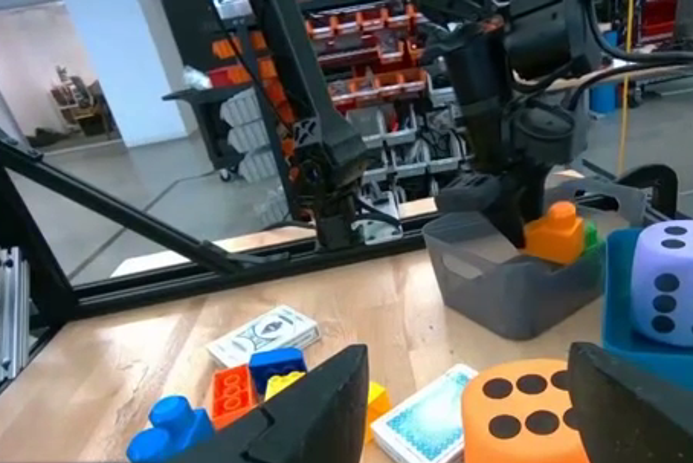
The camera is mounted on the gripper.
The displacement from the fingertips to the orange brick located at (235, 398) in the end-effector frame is 16 cm left, 18 cm down and 24 cm forward.
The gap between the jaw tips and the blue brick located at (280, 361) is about 34 cm.
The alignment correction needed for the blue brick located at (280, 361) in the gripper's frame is 13 cm left and 16 cm down.
